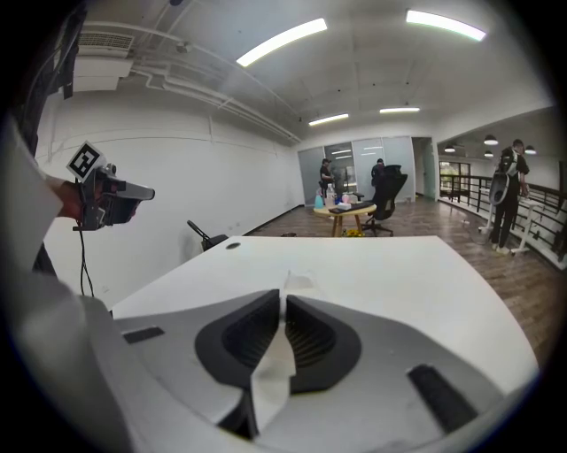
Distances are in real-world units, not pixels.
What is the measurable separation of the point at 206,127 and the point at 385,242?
313.9cm

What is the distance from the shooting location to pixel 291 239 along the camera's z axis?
537 millimetres

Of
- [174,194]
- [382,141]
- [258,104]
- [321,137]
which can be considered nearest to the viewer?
[174,194]

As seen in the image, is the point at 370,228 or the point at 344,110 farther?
the point at 344,110

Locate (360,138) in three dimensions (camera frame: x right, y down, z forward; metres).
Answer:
(2.734, -3.070, 3.851)

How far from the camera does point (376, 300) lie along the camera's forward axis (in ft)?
0.64

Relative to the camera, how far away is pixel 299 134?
4791mm

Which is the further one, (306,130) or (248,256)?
(306,130)

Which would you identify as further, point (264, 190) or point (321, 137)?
point (321, 137)

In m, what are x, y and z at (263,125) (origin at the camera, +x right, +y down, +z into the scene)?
(-0.504, -2.626, 3.012)

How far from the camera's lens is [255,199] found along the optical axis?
10.978ft

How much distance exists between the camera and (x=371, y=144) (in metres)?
3.75

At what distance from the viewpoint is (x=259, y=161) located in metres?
3.44

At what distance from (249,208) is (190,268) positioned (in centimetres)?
284.3

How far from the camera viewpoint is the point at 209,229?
2.23m

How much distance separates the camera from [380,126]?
3358 millimetres

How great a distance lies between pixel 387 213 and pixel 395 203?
2988 millimetres

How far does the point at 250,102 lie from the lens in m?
2.67

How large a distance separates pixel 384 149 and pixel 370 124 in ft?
3.30

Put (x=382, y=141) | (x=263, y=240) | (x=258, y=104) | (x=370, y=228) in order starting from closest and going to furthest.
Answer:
(x=263, y=240), (x=370, y=228), (x=258, y=104), (x=382, y=141)

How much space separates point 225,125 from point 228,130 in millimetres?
133

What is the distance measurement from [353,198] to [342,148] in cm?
191.4

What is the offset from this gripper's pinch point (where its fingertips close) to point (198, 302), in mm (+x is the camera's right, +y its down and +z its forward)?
(-187, 125, 147)

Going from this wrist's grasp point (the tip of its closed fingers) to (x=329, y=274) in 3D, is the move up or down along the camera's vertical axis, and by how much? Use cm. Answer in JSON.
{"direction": "down", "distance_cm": 6.5}

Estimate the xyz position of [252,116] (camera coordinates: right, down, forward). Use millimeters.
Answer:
(-677, -2473, 2504)

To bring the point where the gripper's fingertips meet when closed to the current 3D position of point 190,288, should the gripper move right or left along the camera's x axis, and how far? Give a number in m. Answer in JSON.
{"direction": "left", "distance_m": 0.243}

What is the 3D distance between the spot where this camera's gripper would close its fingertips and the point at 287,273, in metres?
0.23
